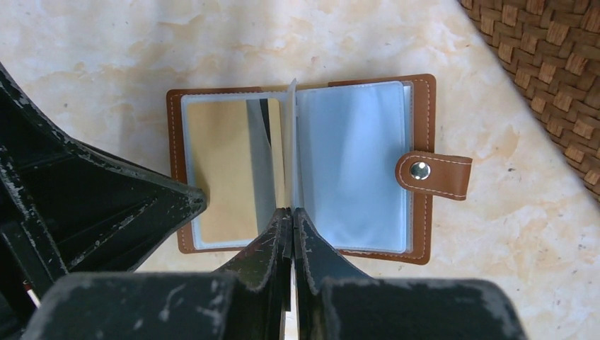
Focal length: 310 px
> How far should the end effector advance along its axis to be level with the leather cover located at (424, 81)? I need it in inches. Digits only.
2.4
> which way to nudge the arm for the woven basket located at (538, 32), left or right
right
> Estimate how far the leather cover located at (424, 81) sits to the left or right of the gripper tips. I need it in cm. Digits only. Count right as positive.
+7.0
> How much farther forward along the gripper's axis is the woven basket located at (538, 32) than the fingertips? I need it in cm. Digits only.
6.6
